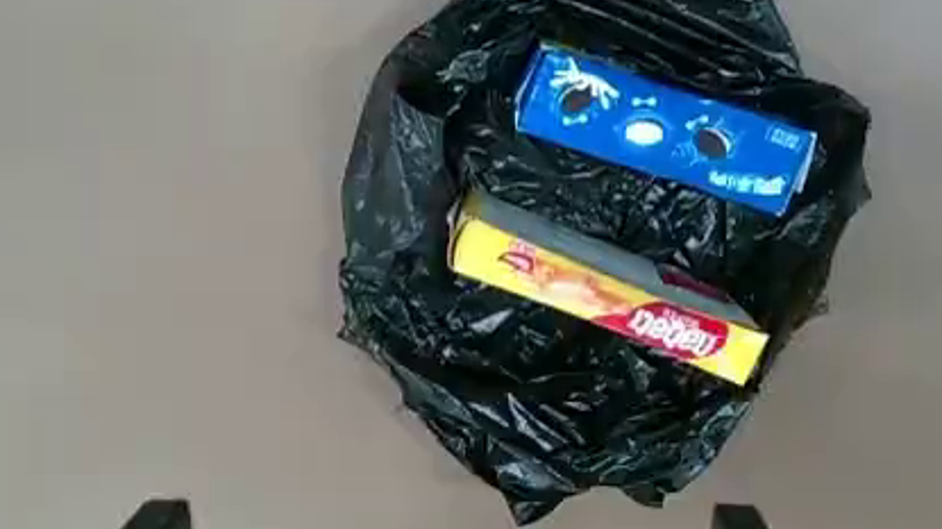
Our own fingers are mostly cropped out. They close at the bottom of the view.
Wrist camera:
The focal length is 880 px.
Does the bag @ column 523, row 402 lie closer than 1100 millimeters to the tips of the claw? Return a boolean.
True
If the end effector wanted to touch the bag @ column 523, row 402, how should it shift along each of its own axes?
Right: 14 millimeters / down: 120 millimeters / forward: 430 millimeters
